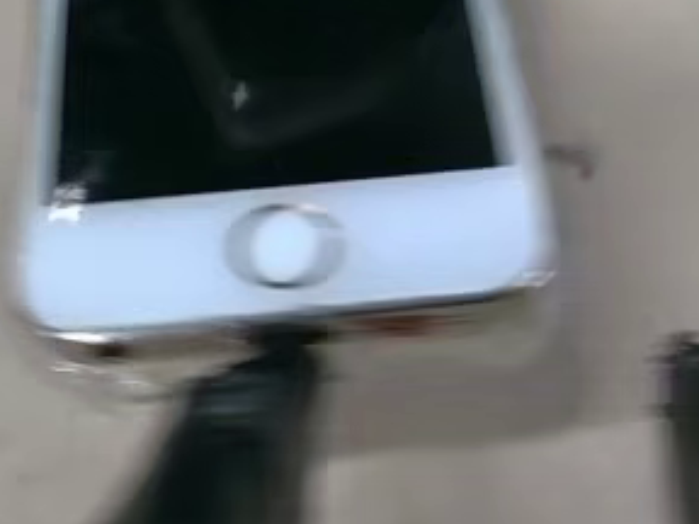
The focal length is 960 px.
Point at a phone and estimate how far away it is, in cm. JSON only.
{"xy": [273, 197], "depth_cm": 11.3}
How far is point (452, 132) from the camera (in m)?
0.116
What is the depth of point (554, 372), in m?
0.129
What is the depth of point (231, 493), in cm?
7.0
